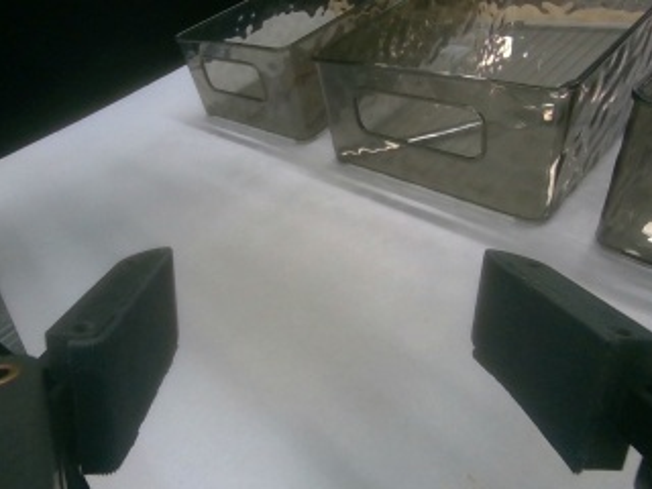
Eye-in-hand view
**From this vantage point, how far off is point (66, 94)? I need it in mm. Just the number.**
1030

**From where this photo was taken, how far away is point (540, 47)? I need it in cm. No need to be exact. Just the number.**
39

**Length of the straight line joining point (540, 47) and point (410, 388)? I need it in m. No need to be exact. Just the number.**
0.34

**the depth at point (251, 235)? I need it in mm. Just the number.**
283

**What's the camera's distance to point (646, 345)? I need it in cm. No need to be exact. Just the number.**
7

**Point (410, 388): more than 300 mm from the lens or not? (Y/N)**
N.

